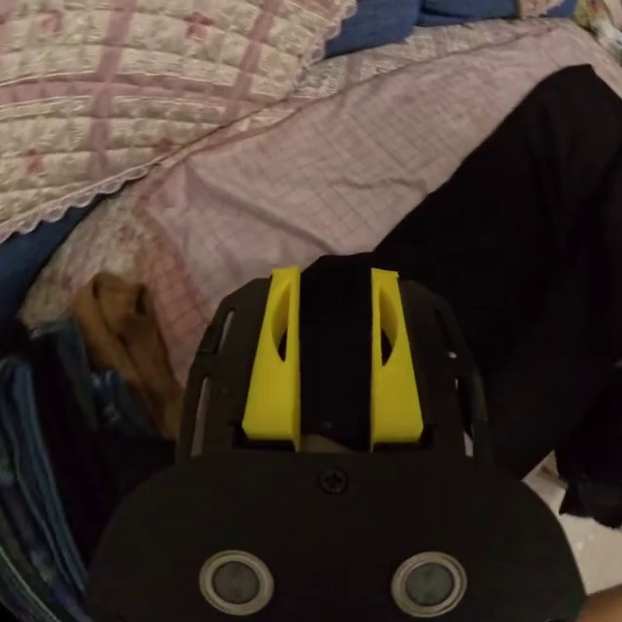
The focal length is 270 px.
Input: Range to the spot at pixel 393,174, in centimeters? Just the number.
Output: 42.2
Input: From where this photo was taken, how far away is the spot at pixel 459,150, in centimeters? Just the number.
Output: 41.9
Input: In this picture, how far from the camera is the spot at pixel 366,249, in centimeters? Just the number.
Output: 40.5
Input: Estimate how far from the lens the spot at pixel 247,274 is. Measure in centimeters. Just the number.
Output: 41.3
